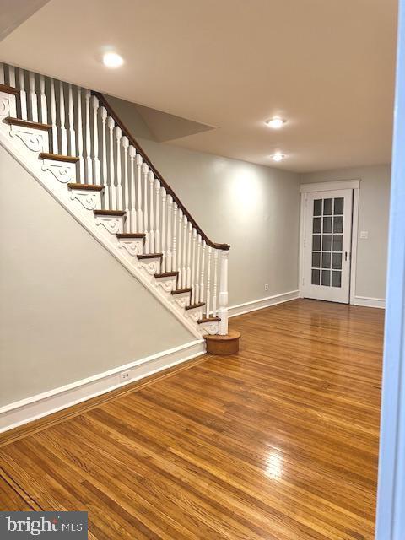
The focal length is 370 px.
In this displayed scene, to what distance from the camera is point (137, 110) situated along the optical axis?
166 inches

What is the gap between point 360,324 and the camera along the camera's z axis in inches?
209

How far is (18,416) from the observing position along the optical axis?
2.58 meters

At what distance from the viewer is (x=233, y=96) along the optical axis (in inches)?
117

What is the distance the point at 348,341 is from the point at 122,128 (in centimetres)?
357

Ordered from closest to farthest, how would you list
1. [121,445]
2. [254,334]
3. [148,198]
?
[121,445] → [148,198] → [254,334]

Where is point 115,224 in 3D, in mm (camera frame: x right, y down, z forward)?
(-737, -388, 3080)

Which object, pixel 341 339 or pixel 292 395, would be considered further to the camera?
pixel 341 339

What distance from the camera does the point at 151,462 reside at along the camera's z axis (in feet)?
7.20

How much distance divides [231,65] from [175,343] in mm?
2566

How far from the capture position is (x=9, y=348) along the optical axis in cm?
252

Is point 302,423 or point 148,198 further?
point 148,198

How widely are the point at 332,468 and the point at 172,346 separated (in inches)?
77.3

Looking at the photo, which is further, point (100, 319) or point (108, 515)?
point (100, 319)

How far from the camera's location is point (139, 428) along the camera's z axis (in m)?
2.58

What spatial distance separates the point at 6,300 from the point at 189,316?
1.88 metres

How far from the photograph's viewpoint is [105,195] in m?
3.08

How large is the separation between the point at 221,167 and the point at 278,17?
3546mm

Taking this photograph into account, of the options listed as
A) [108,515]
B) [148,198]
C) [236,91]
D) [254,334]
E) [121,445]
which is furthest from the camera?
[254,334]

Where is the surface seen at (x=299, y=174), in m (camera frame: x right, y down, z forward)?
(1.88, -1.86, 7.10)

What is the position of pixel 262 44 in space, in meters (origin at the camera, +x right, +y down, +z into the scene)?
(0.35, -1.32, 2.14)

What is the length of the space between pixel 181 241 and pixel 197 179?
1.21 metres

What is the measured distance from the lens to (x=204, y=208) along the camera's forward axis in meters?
5.20
